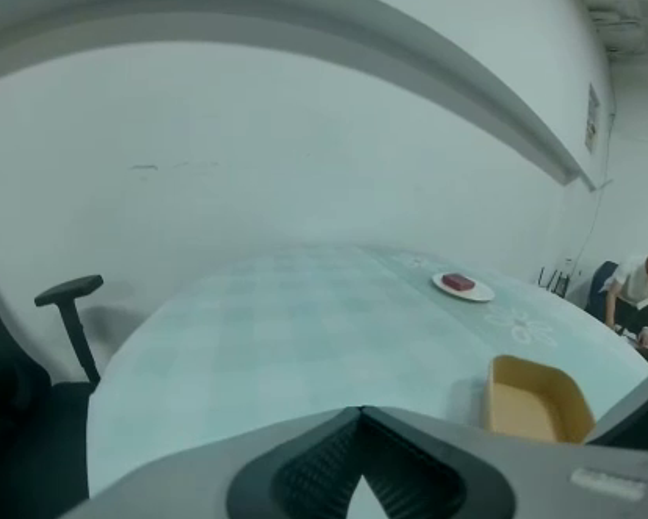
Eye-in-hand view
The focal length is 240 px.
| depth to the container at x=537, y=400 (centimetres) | 17.5 |
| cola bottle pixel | can't see any cola bottle |
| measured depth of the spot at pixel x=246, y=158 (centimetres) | 69.8 |
